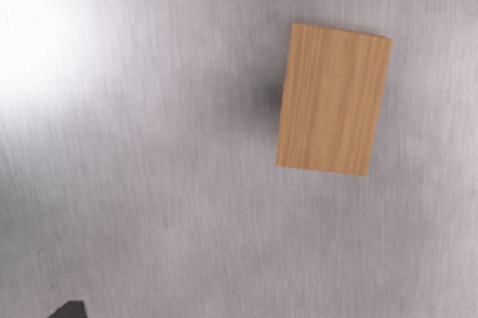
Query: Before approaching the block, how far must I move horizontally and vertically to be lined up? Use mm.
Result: right by 13 millimetres, then up by 33 millimetres
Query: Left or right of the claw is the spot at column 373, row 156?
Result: right
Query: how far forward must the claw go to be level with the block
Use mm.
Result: 101 millimetres
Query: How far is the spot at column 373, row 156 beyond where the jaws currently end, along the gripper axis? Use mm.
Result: 124 millimetres
